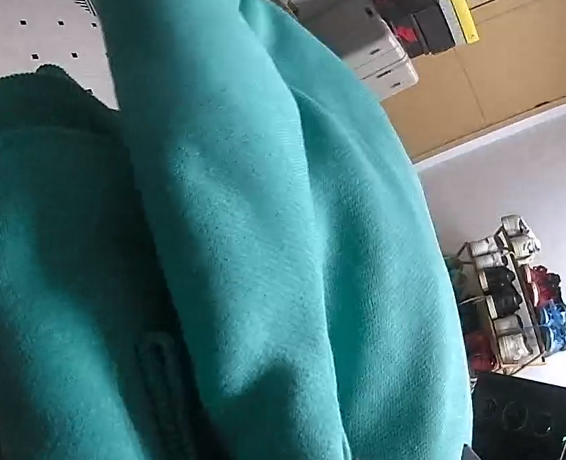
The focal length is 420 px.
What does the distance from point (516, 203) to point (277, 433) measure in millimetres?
2497

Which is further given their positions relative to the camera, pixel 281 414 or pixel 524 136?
pixel 524 136

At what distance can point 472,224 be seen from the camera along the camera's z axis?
2.27 m

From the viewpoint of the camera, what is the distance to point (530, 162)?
223.0 cm

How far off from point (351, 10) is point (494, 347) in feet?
5.01

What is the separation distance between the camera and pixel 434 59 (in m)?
2.04

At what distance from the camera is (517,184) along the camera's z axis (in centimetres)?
221.7

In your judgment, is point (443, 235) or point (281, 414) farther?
point (443, 235)

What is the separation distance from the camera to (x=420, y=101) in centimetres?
225.7

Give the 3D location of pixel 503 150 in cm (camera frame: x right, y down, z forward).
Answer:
(140.1, -55.8, 239.0)

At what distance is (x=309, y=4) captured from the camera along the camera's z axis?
1779mm

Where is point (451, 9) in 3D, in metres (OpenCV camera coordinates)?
(0.697, -0.883, 1.406)

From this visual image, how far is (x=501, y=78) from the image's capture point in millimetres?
2096

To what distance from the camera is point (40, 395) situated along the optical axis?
0.06m

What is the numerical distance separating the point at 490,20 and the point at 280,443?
236.4cm

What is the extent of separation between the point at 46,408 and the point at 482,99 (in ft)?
8.61
